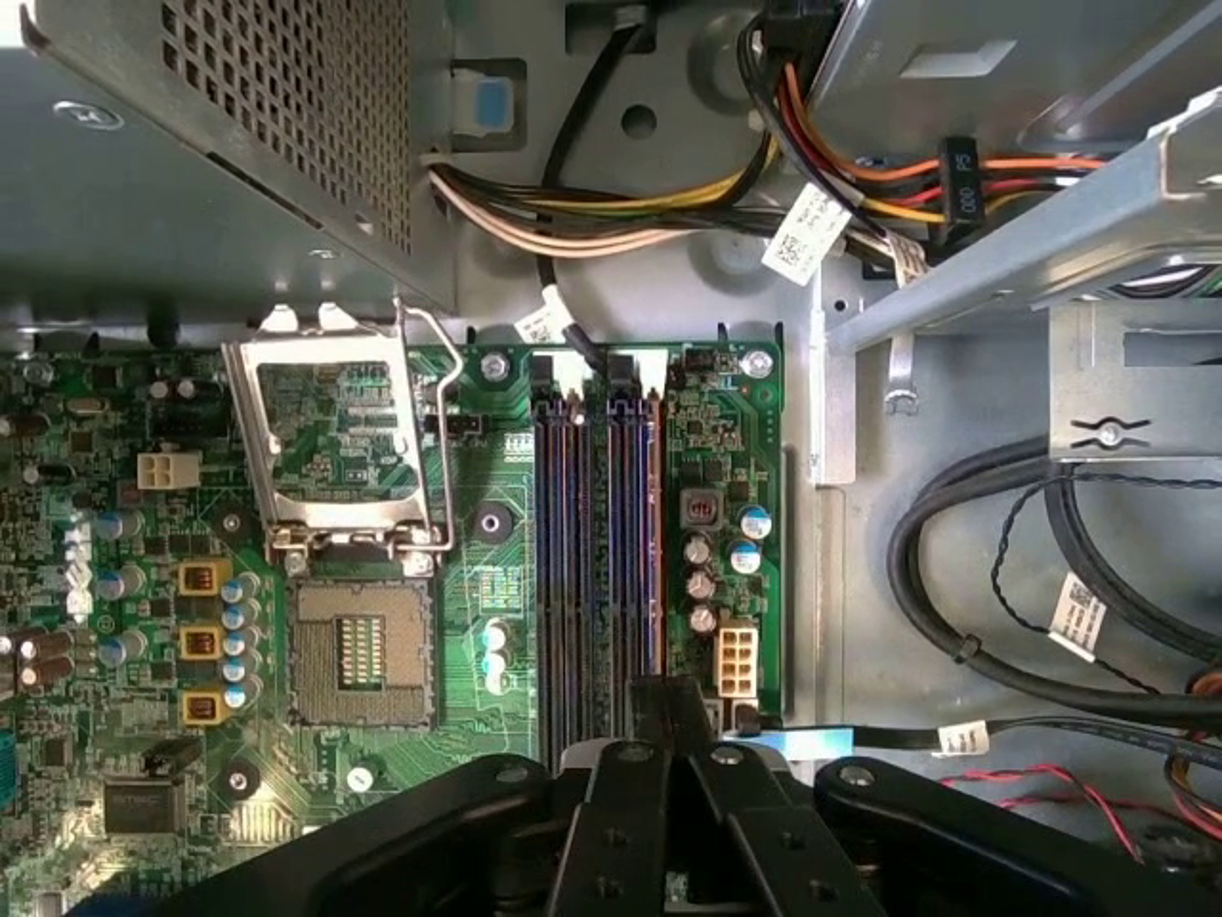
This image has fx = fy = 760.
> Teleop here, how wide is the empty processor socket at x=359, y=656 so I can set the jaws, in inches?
Around 1.5in across.
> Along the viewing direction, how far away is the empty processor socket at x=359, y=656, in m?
It's about 0.214m away.
